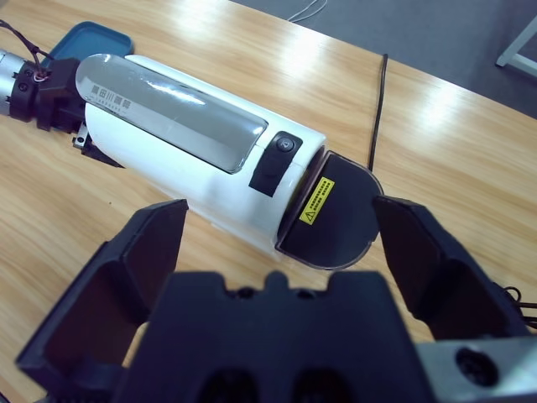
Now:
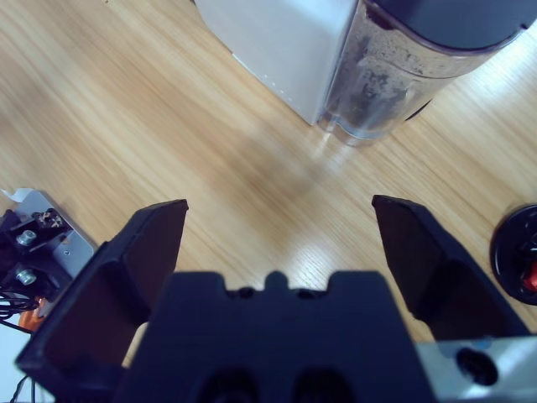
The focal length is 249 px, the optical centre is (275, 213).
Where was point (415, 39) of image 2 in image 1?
[310, 265]
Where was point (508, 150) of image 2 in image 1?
hidden
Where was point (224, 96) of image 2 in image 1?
[209, 255]
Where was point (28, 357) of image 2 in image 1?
on the gripper
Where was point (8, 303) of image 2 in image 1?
out of view
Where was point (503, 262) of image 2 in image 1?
hidden
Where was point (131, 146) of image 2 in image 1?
hidden
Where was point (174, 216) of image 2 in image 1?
on the gripper
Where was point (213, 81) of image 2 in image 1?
[199, 246]
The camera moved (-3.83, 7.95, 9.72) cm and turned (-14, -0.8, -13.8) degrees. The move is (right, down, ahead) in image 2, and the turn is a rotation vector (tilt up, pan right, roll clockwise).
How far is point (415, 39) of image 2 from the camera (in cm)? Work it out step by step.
Match in image 1: (310, 265)
Lens distortion: small
Corrected for the turn = (310, 265) rotated by (14, 0.8, 13.8) degrees = (307, 211)
Shift in y = 211 - 39 = 172 px
Pixels from centre = 211 - 213 = -2 px
Depth = (focal length * move down - pixels from centre * move ahead) / shift = (249 * 7.95 - (-2) * 9.72) / 172 = (1979.55 - (-19.44)) / 172 = 1998.99 / 172 = 11.6 cm
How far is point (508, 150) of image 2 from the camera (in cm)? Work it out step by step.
Match in image 1: hidden, so can't triangulate
Depth by eye ~ 27.3 cm
